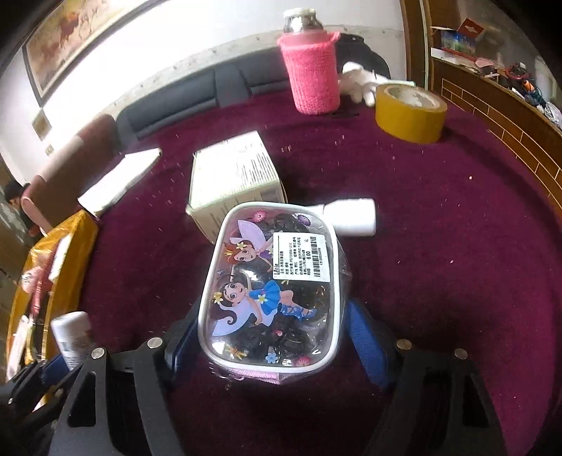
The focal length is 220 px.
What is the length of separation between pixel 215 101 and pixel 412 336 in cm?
136.4

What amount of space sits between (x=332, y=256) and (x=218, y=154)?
155 millimetres

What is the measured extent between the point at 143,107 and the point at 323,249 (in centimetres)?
154.4

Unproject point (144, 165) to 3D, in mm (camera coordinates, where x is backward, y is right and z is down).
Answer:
(-330, -249, -142)

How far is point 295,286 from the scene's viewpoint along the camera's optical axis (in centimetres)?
10.0

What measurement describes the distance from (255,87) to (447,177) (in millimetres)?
1205

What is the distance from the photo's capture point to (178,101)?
101.0 centimetres

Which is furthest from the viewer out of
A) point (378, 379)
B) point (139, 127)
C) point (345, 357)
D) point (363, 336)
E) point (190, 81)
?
point (139, 127)

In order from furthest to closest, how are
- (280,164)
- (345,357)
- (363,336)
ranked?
(280,164), (345,357), (363,336)

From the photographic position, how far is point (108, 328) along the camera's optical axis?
151 mm

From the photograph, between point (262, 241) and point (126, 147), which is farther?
point (126, 147)

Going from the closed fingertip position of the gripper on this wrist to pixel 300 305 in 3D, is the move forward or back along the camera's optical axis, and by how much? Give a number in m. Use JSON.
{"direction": "back", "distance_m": 0.034}

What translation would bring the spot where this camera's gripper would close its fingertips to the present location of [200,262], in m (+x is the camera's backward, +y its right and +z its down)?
(-0.045, -0.067, -0.019)

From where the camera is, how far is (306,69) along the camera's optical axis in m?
0.24

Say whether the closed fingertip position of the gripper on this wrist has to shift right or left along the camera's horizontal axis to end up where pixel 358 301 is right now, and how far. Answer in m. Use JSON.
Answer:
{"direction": "right", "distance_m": 0.041}

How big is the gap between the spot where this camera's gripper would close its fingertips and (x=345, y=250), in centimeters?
6.2

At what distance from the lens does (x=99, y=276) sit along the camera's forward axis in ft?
0.64

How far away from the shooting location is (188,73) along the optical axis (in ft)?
3.45

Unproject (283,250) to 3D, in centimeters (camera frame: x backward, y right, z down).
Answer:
(-11.1, 0.3, 0.5)

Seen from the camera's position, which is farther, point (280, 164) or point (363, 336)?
point (280, 164)

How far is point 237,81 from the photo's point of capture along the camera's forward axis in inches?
38.22

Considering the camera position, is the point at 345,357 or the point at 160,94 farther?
the point at 160,94

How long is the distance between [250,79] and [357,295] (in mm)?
1300

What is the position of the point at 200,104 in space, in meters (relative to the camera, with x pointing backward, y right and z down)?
(-1.040, -0.462, -0.819)

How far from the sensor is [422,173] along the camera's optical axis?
0.604ft

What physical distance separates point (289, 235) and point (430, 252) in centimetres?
11.2

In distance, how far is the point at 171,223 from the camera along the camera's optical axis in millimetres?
215
